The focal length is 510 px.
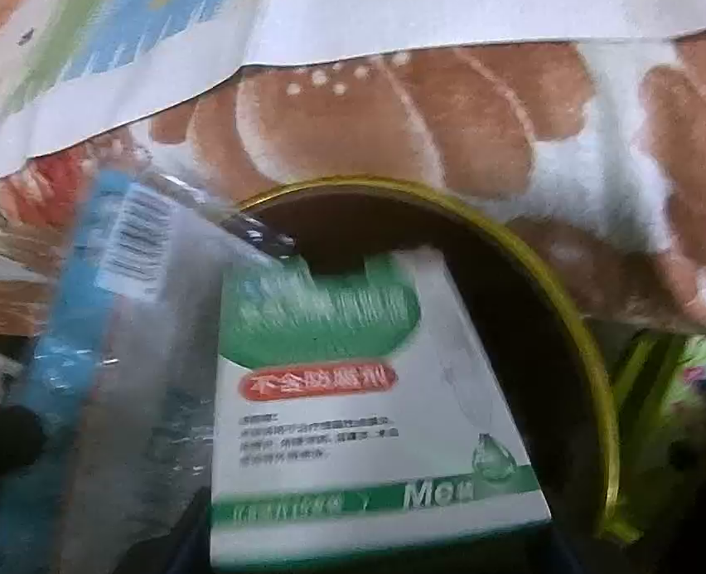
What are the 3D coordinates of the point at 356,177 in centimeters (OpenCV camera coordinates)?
(0.1, -4.7, 21.7)

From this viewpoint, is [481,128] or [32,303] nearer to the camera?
[481,128]

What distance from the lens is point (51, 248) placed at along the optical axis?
0.328 meters

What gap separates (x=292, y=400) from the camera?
0.114 metres

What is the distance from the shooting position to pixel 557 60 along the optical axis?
0.527ft

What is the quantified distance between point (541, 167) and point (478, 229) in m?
0.036

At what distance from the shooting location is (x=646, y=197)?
175 mm

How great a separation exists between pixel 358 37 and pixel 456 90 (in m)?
0.044

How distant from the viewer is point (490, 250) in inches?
7.72

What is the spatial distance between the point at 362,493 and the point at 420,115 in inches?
5.59

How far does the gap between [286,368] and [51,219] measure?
25.2cm

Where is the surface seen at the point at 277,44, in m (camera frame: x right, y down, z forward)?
(-0.032, -0.103, 0.196)

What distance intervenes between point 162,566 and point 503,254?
16.0 cm

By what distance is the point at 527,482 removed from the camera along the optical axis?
0.097 meters

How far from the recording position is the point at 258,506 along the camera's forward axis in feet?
0.311

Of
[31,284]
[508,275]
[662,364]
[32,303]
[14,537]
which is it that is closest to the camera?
[14,537]

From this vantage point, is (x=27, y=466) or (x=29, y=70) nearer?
(x=27, y=466)

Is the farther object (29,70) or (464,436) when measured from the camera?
(29,70)

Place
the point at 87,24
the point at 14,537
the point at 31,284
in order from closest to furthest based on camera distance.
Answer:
the point at 14,537, the point at 87,24, the point at 31,284

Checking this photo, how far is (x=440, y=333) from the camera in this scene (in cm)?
12.9

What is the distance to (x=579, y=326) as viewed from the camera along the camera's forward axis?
0.171 metres

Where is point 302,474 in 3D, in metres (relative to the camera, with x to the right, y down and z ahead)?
(-0.011, 0.038, 0.100)

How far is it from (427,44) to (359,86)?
3.1 centimetres
